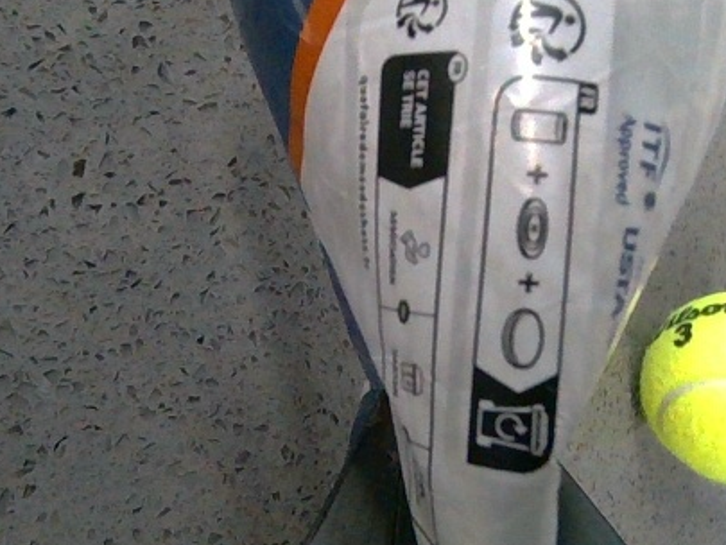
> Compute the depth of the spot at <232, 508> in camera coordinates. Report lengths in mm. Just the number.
147
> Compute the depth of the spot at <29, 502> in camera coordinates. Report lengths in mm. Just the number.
120
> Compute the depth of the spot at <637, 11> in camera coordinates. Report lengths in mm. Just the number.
60
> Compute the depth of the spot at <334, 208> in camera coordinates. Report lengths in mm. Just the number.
67
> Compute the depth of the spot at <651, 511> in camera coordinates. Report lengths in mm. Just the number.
272
